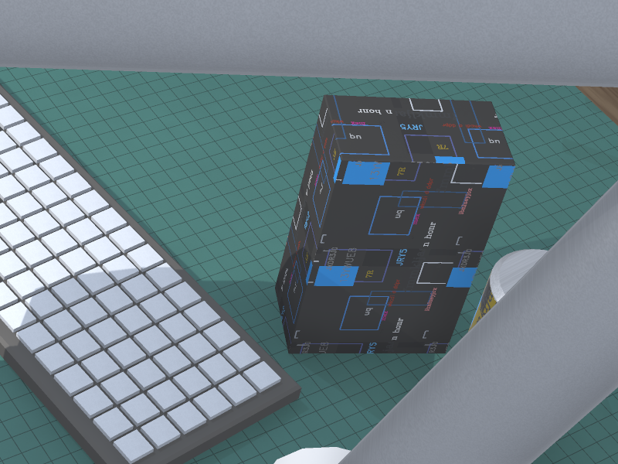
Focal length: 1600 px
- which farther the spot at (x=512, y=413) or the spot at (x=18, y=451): the spot at (x=18, y=451)
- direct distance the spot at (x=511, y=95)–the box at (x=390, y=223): 33.4 centimetres
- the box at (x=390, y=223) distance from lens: 91.4 centimetres
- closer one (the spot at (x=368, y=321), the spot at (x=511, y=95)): the spot at (x=368, y=321)
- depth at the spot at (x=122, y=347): 93.7 centimetres
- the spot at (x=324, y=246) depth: 91.8 centimetres
